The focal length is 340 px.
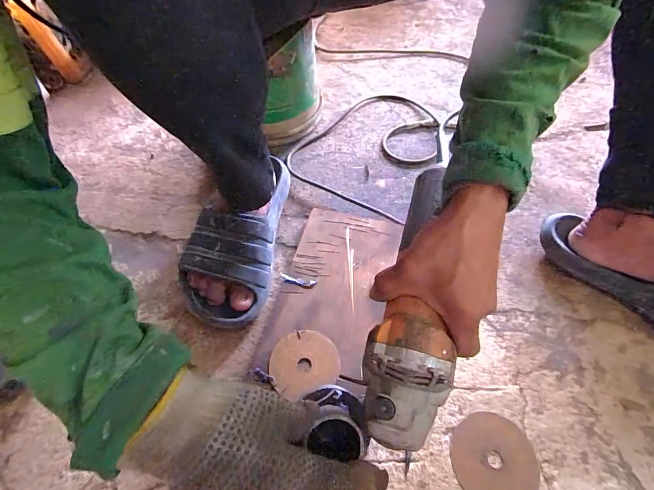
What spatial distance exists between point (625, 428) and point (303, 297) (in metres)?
0.39

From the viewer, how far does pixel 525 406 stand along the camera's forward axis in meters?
0.38

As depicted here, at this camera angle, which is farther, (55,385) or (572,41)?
(572,41)

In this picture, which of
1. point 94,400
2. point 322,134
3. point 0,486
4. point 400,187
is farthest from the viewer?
point 322,134

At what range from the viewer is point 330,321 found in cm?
42.3

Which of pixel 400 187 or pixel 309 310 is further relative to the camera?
pixel 400 187

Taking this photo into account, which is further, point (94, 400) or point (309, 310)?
point (309, 310)

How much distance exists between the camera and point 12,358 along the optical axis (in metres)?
0.19

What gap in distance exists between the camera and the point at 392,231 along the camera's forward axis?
484 millimetres

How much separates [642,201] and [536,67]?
0.27 metres

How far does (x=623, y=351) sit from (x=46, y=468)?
67.4cm

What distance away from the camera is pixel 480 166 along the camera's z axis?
264mm

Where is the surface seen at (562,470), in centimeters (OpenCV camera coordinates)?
(23.9, 22.8, 34.8)

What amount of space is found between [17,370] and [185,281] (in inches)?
9.90

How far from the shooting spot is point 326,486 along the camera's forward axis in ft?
0.76

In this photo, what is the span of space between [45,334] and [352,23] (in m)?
0.92

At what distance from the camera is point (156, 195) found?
556mm

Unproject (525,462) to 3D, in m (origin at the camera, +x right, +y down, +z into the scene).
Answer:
(0.205, 0.224, 0.355)

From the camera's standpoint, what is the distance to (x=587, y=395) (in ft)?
1.29

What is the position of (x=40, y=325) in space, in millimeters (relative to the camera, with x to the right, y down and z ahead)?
(-166, 47, 199)

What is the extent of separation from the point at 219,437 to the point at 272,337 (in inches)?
7.99

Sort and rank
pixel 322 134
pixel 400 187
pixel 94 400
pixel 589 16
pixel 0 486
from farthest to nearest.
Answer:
1. pixel 322 134
2. pixel 400 187
3. pixel 0 486
4. pixel 589 16
5. pixel 94 400

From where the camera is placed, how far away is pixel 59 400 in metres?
0.20
